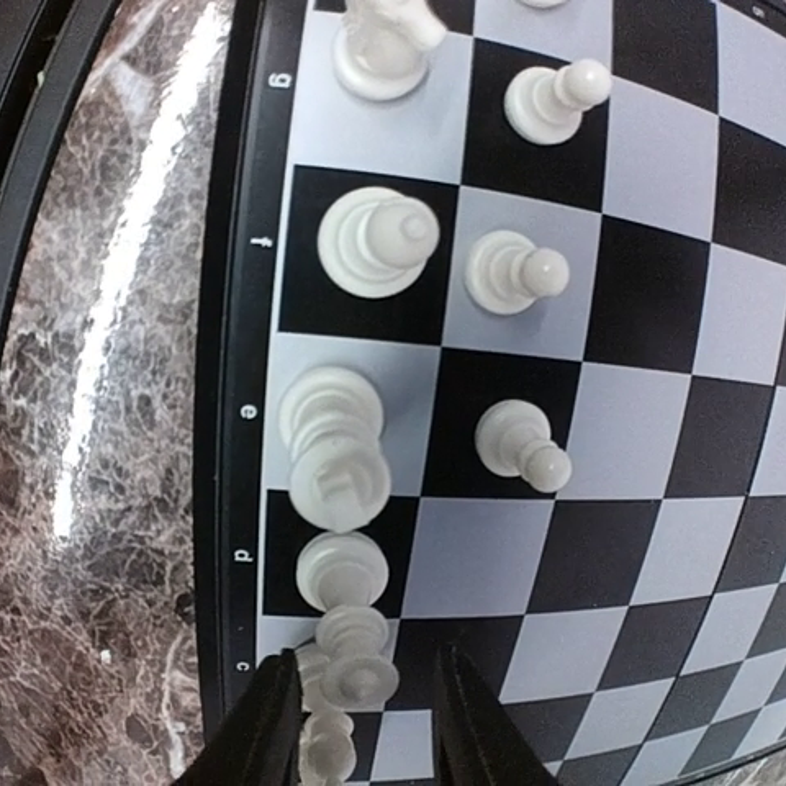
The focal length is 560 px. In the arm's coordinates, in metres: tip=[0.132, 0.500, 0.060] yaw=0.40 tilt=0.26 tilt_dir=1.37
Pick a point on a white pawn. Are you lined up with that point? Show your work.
White pawn: at (546, 102)
Where the gripper would land: (349, 601)
Error right in the picture ≈ 0.036 m
Error up in the picture ≈ 0.102 m
Picture right, in the arm's axes = (cos(yaw), sin(yaw)) = (cos(0.40), sin(0.40)) = (0.921, 0.389)
Picture up, in the arm's axes = (-sin(yaw), cos(yaw)) = (-0.389, 0.921)
Move = error right × picture right + error up × picture up = 0.036 × (0.921, 0.389) + 0.102 × (-0.389, 0.921) = (-0.007, 0.108) m
Goal = tip + move = (0.132, 0.500) + (-0.007, 0.108) = (0.125, 0.608) m
Length of the move = √((-0.007)² + 0.108²) = 0.108 m
Lined up (within 0.02 m)? 0.108 ≥ 0.02, so no
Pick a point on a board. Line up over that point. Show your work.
Board: at (668, 618)
Where the gripper would land: (349, 601)
Error right in the picture ≈ 0.090 m
Error up in the picture ≈ -0.022 m
Picture right, in the arm's axes = (cos(yaw), sin(yaw)) = (cos(0.40), sin(0.40)) = (0.921, 0.389)
Picture up, in the arm's axes = (-sin(yaw), cos(yaw)) = (-0.389, 0.921)
Move = error right × picture right + error up × picture up = 0.090 × (0.921, 0.389) + (-0.022) × (-0.389, 0.921) = (0.091, 0.015) m
Goal = tip + move = (0.132, 0.500) + (0.091, 0.015) = (0.223, 0.515) m
Length of the move = √(0.091² + 0.015²) = 0.092 m
Lined up to begin with (within 0.02 m)? 0.092 ≥ 0.02, so no
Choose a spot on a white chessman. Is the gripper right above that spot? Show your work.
White chessman: at (513, 274)
Where the gripper would land: (349, 601)
Error right in the picture ≈ 0.026 m
Error up in the picture ≈ 0.071 m
Picture right, in the arm's axes = (cos(yaw), sin(yaw)) = (cos(0.40), sin(0.40)) = (0.921, 0.389)
Picture up, in the arm's axes = (-sin(yaw), cos(yaw)) = (-0.389, 0.921)
Move = error right × picture right + error up × picture up = 0.026 × (0.921, 0.389) + 0.071 × (-0.389, 0.921) = (-0.004, 0.076) m
Goal = tip + move = (0.132, 0.500) + (-0.004, 0.076) = (0.128, 0.576) m
Length of the move = √((-0.004)² + 0.076²) = 0.076 m
Lined up (within 0.02 m)? 0.076 ≥ 0.02, so no
